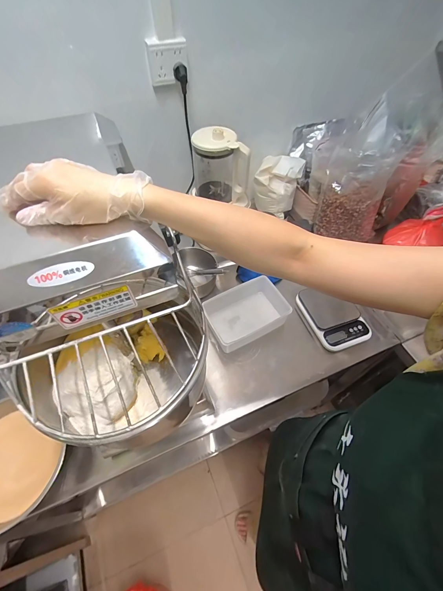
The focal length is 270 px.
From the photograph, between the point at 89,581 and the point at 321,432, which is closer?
the point at 321,432

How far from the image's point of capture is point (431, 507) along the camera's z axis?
20.3 centimetres

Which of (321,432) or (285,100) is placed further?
(285,100)

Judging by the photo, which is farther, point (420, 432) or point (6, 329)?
point (6, 329)

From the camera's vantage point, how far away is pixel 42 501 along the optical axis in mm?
554

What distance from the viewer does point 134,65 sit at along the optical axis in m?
0.68

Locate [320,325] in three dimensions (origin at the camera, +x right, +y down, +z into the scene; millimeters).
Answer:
(277, 84, 747)

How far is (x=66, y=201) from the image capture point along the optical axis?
291 mm

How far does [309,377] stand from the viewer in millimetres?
695

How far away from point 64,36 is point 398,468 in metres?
1.05

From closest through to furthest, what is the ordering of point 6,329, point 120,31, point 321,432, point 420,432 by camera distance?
point 420,432 < point 6,329 < point 321,432 < point 120,31

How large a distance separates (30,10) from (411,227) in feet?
3.92

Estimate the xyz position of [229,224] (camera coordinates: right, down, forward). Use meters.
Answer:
(0.010, -0.087, 0.328)

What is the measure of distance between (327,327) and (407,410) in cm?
49.2

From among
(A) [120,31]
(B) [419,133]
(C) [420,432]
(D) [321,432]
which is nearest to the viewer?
(C) [420,432]

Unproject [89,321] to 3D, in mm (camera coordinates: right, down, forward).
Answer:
(-174, 34, 353)

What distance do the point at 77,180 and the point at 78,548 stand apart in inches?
53.73

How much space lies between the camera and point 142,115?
2.593ft

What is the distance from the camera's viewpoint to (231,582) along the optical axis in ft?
3.48

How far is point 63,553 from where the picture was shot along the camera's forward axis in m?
0.96

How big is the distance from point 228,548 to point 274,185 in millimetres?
1460

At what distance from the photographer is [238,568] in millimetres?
1079

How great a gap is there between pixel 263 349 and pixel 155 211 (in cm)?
52.7
